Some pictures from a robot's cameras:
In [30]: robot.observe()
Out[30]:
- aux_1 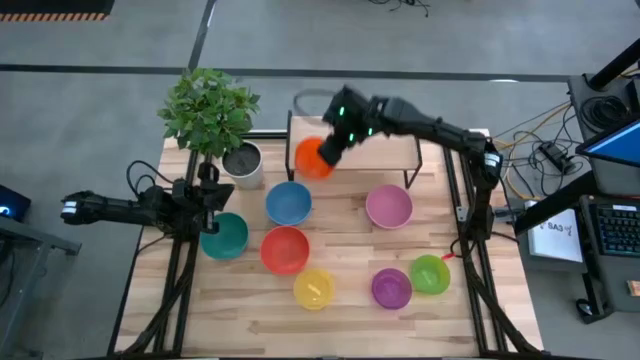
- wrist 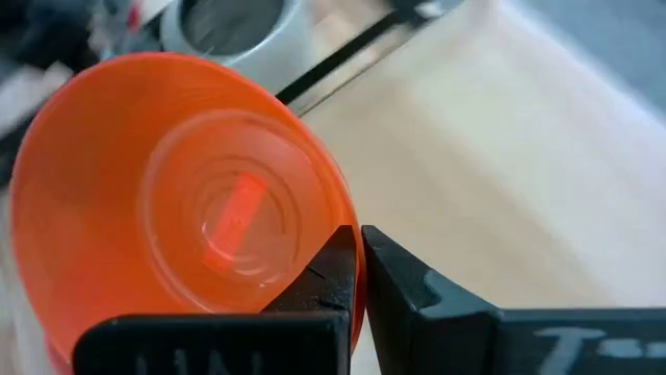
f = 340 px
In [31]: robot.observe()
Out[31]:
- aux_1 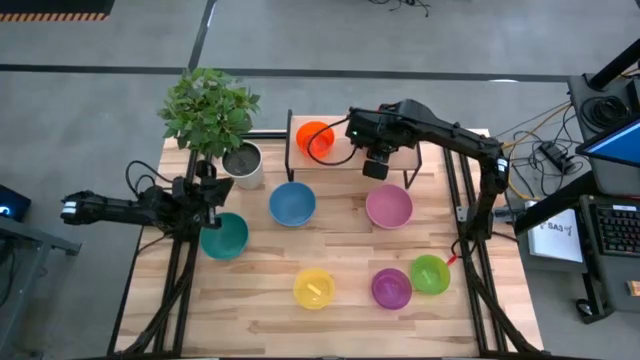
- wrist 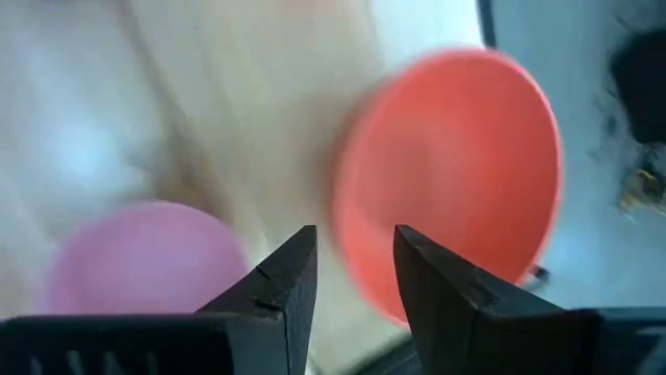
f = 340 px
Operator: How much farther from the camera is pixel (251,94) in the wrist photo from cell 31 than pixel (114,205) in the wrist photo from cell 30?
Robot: 2.2 inches
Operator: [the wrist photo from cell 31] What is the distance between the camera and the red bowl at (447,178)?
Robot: Roughly 9.6 inches
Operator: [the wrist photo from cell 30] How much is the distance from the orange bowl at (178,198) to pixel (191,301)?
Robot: Roughly 1.7 inches
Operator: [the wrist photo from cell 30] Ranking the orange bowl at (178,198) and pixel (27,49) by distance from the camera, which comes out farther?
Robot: Pixel (27,49)
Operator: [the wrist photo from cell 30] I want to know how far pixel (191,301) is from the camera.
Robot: Roughly 5.6 inches
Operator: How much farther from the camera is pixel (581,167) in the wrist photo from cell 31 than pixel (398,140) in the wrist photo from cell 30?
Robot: 55.9 inches
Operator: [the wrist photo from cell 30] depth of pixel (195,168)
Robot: Roughly 5.6 inches
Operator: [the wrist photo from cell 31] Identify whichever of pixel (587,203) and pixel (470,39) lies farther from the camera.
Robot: Pixel (587,203)
